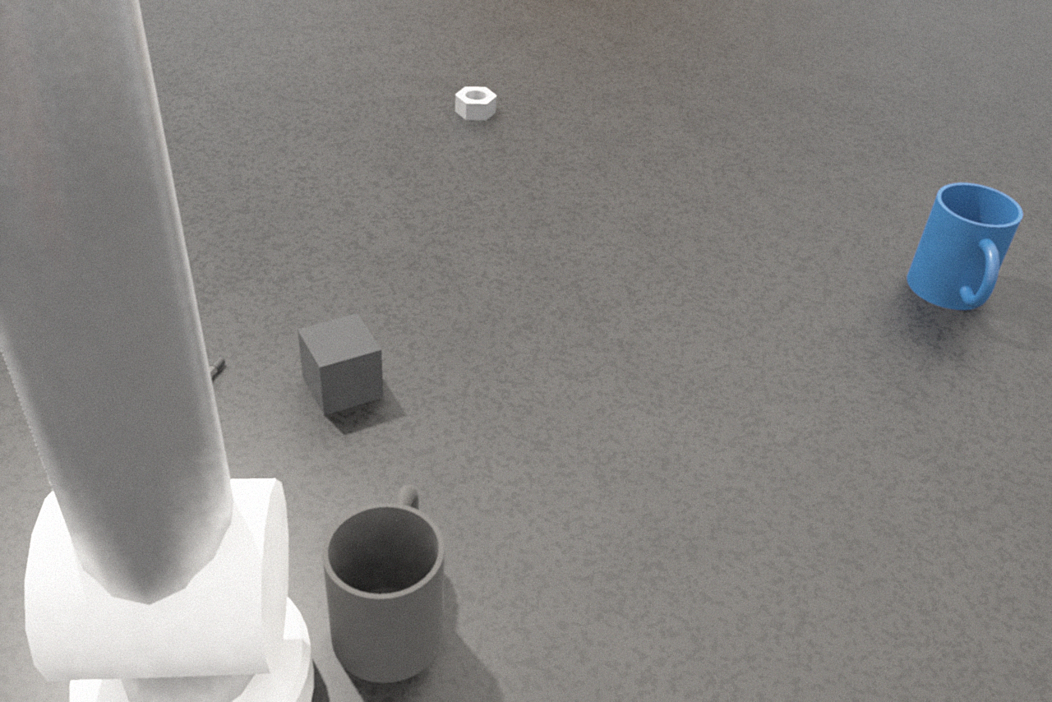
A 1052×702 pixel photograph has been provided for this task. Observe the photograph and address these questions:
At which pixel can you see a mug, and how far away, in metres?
(383,565), 0.614 metres

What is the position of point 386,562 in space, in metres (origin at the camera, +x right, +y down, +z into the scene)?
(-0.084, 0.127, 0.613)

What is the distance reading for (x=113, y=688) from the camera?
20.96 inches

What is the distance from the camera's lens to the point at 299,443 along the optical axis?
0.724 meters

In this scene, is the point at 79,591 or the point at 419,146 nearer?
the point at 79,591

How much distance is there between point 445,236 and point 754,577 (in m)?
0.435

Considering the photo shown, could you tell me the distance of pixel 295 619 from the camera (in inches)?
22.49

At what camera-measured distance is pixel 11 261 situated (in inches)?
13.12

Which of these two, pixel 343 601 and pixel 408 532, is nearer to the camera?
pixel 343 601

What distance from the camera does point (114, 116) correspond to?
12.48 inches

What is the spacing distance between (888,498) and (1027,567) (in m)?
0.096

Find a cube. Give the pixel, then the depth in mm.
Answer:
(341,363), 725 mm

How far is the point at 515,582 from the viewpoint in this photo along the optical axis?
64.3 centimetres

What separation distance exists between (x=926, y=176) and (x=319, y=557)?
767mm

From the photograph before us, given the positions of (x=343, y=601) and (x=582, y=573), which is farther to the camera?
(x=582, y=573)

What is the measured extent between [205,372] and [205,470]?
45 millimetres

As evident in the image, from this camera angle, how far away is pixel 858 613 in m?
0.640

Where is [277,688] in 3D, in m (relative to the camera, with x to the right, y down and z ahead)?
(-0.131, 0.178, 0.538)

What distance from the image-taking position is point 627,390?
78.8cm
